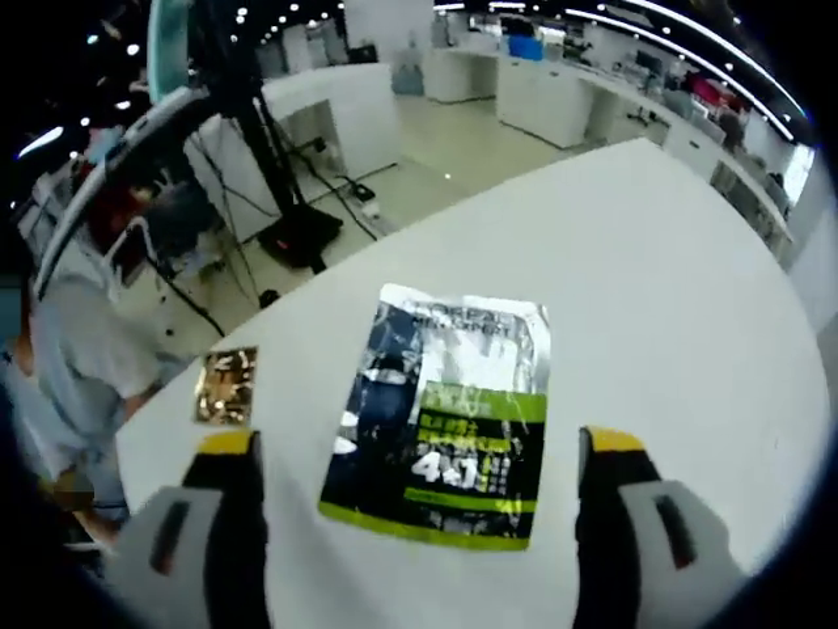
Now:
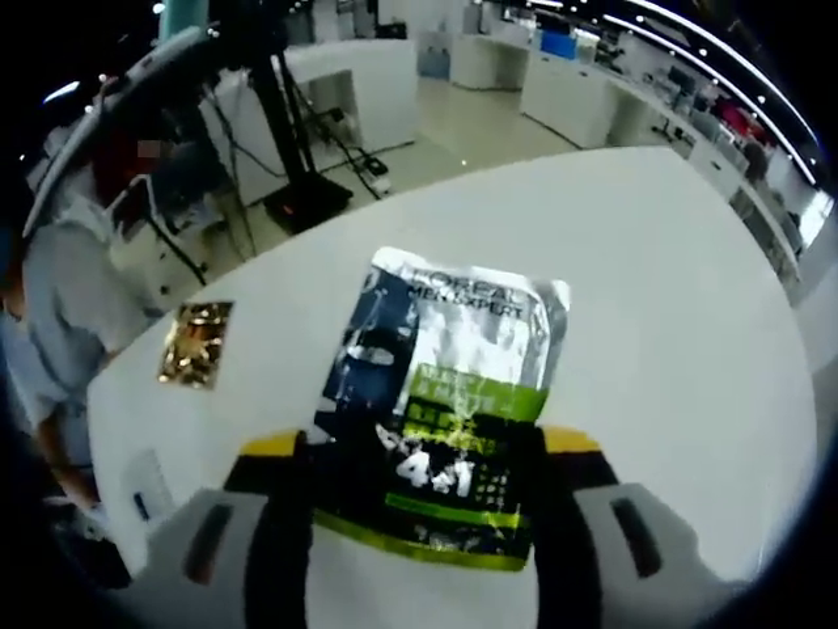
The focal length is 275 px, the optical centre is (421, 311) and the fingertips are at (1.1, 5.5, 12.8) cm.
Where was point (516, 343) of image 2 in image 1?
[506, 358]
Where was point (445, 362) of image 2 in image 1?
[448, 378]
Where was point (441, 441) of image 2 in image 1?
[449, 443]
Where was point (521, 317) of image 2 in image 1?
[509, 335]
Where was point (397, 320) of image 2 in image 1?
[404, 346]
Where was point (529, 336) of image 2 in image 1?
[517, 350]
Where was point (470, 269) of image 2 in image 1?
[463, 298]
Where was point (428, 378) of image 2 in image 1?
[434, 392]
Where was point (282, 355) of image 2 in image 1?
[307, 387]
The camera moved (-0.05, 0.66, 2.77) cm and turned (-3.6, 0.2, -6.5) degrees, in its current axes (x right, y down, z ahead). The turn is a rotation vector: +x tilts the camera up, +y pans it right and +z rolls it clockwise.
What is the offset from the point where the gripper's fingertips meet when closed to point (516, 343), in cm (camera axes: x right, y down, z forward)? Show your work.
Match in image 1: (506, 358)
Lens distortion: too large to triangulate
Estimated depth ≈ 14.3 cm
Right of the camera ≈ 5.2 cm
Down from the camera ≈ 1.8 cm
From the fingertips = (right, down, depth) - fingertips = (5.2, 1.8, 14.3) - (1.1, 5.5, 12.8) = (4.1, -3.7, 1.5) cm
Is that point where the fingertips would close? no
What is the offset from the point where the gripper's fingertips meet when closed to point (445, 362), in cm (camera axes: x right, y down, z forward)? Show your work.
Match in image 1: (448, 378)
Lens distortion: small
With the camera's turn undone = (448, 378) rotated by (3.6, -0.2, 6.5) degrees = (440, 362)
Parallax in x = 440 - 445 = -5 px, too small to triangulate
Estimated depth ≈ 13.9 cm
Right of the camera = (x - centre x) × depth / focal length = (445 - 421) × 13.9 / 275 = 1.2 cm
Down from the camera = (y - centre y) × depth / focal length = (362 - 311) × 13.9 / 275 = 2.6 cm
From the fingertips = (right, down, depth) - fingertips = (1.2, 2.6, 13.9) - (1.1, 5.5, 12.8) = (0.1, -2.9, 1.1) cm
Is that point where the fingertips would close? no
